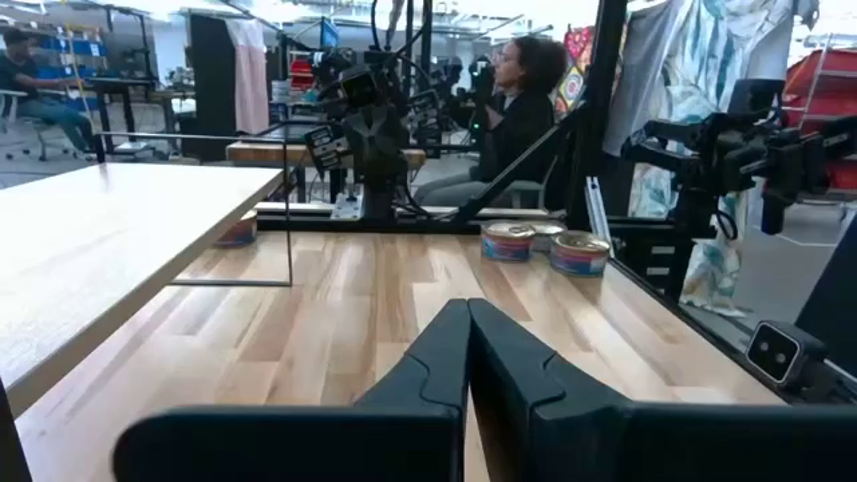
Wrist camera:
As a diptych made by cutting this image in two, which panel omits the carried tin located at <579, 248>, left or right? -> left
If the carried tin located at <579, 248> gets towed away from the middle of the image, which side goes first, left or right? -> right
